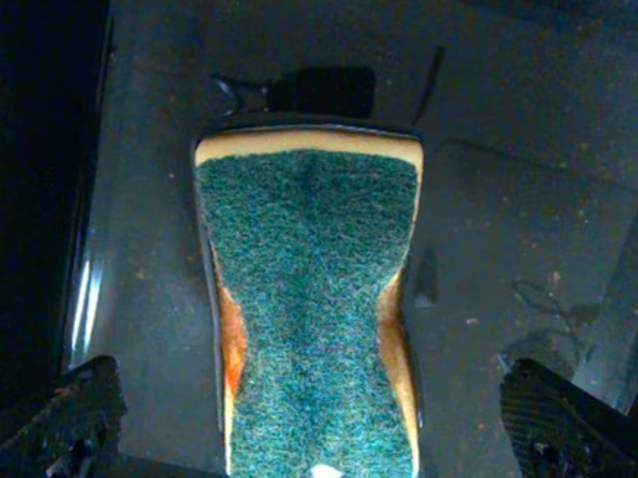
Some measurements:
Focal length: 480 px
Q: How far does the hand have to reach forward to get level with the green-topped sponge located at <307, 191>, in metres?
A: 0.027 m.
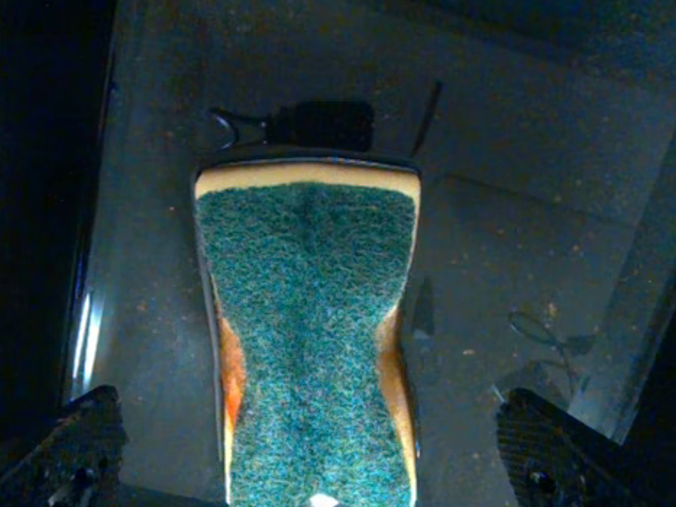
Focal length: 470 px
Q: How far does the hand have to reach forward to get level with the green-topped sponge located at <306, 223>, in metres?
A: 0.025 m.
